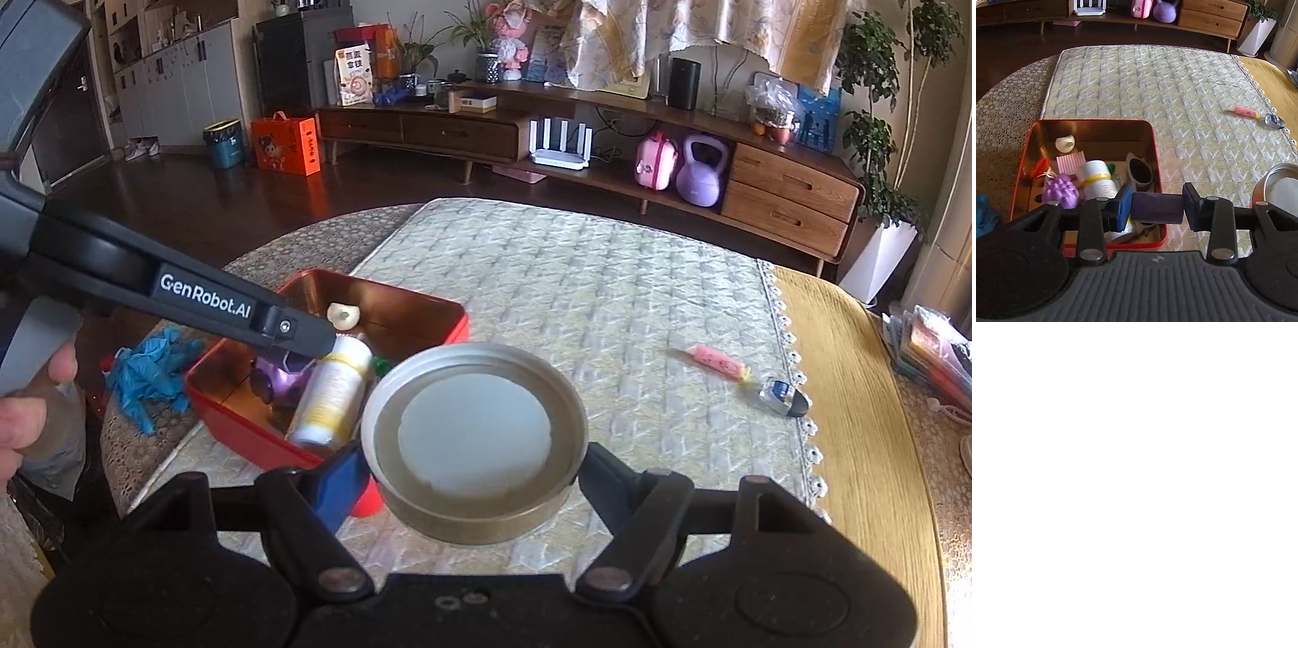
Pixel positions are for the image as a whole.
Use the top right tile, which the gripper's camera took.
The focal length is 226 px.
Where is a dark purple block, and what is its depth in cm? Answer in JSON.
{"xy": [1157, 207], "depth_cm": 13.0}
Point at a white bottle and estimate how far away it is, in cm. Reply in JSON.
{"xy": [1096, 179], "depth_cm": 26.7}
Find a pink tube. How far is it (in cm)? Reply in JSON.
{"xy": [1244, 113], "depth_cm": 46.4}
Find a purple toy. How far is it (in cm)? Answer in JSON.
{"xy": [1060, 194], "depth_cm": 24.3}
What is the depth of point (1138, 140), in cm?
36.1
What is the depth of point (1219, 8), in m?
1.426
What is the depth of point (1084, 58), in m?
0.502
